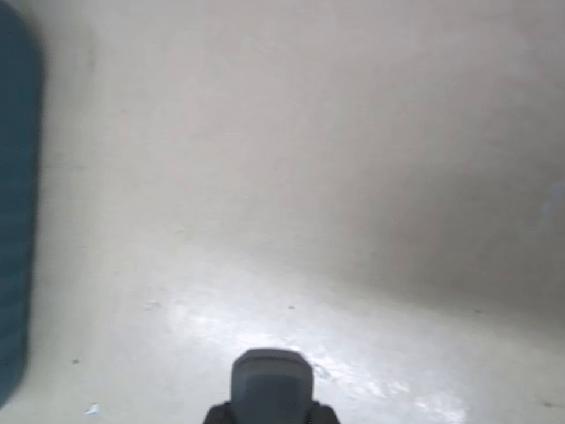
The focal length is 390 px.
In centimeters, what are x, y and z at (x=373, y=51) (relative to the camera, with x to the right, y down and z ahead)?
(3.9, -6.5, 17.1)

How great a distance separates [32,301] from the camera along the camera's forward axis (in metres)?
0.22

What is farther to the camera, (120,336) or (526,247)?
(120,336)

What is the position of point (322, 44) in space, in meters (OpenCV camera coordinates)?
(0.018, -0.070, 0.176)

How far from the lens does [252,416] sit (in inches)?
3.35

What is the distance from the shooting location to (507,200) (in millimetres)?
160

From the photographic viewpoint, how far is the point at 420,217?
169 millimetres

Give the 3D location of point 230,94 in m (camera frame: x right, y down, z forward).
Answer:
(-0.025, -0.053, 0.187)

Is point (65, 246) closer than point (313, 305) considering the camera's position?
No

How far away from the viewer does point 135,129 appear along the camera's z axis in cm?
20.1

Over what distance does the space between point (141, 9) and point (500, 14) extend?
0.544ft

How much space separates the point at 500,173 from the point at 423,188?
30 mm

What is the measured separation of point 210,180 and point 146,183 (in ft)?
0.12

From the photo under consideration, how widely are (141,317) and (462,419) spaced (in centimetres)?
15.8

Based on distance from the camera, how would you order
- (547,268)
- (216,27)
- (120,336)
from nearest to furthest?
(547,268), (216,27), (120,336)

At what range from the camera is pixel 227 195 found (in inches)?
7.48

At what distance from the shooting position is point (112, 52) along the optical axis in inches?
7.95

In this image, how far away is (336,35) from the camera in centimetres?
17.4

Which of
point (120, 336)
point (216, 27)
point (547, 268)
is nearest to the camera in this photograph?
point (547, 268)

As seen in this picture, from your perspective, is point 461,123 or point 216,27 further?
point 216,27

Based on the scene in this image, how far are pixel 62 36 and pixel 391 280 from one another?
0.681 feet

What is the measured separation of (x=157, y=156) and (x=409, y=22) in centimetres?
13.2

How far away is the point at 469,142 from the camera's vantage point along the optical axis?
16.3 cm
